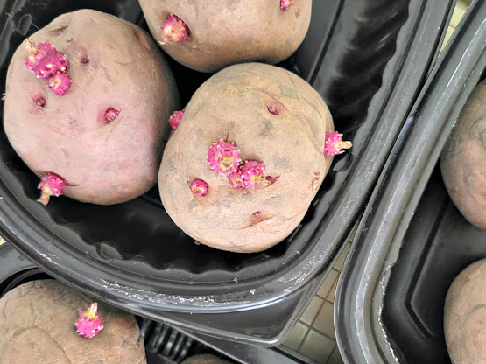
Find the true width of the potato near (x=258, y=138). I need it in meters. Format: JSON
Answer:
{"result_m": 0.057}
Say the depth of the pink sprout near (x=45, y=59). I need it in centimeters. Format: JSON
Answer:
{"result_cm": 27.8}
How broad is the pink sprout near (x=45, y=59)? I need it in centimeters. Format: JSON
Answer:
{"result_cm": 1.3}
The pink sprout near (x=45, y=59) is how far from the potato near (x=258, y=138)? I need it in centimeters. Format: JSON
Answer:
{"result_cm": 8.5}
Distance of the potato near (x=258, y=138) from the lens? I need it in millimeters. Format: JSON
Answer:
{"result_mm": 274}
